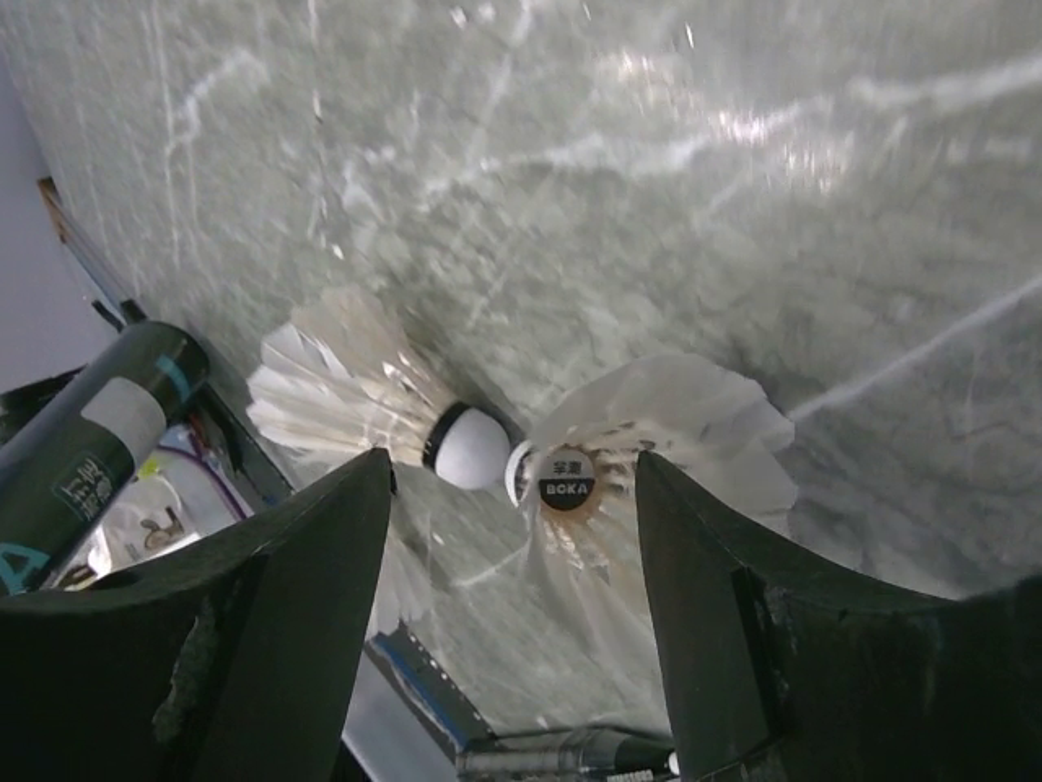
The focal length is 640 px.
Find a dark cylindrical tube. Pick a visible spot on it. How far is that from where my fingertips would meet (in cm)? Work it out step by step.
Where the fingertips would meet: at (510, 467), depth ≈ 14.9 cm
Dark cylindrical tube: at (67, 465), depth ≈ 34.8 cm
Ahead = object depth - fingertip depth = 34.8 - 14.9 = 19.9 cm
Right of the fingertips ≈ -25.1 cm
Down from the fingertips ≈ 2.4 cm
Straight-line distance = √(ahead² + right² + down²) = √(19.9² + (-25.1)² + 2.4²) = 32.1 cm
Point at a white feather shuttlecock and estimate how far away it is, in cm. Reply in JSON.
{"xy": [678, 406], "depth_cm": 14.8}
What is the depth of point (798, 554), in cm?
8.7
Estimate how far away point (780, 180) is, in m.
0.118
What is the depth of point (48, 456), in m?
0.345
